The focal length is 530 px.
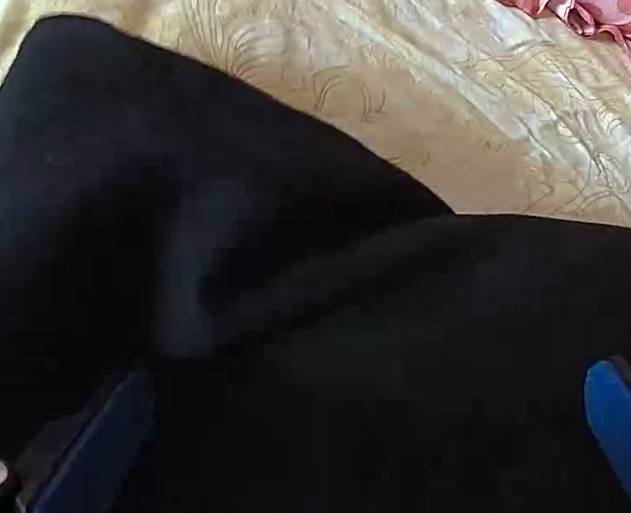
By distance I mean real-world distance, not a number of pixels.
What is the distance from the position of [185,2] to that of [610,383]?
0.656 ft

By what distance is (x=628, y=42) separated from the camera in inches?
15.14

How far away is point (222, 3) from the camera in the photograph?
7.89 inches

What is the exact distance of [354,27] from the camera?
227mm

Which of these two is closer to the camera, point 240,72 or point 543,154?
point 240,72

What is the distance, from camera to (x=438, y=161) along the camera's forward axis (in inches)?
8.04

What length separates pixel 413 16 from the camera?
0.820 feet

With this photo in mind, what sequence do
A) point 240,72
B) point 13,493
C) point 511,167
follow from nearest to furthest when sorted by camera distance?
point 13,493 → point 240,72 → point 511,167

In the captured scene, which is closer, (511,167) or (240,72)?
(240,72)

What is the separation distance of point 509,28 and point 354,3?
0.377ft

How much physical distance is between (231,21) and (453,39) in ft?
0.410

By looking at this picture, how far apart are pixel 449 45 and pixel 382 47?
47 millimetres

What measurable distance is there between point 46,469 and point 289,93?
15.5 cm

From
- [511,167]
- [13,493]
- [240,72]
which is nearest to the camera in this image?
[13,493]

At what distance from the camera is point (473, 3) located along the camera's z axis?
0.284 metres

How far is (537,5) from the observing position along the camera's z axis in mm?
318

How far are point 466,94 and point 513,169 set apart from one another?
45mm

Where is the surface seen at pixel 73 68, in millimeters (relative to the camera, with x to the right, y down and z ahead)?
(-67, -49, 125)

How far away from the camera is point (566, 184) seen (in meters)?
0.232

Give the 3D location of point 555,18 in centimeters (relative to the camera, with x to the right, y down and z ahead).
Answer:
(17.6, -17.6, 33.3)

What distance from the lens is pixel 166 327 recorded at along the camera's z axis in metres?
0.123

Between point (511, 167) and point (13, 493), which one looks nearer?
point (13, 493)

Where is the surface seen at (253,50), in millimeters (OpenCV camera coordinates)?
(-26, -80, 194)
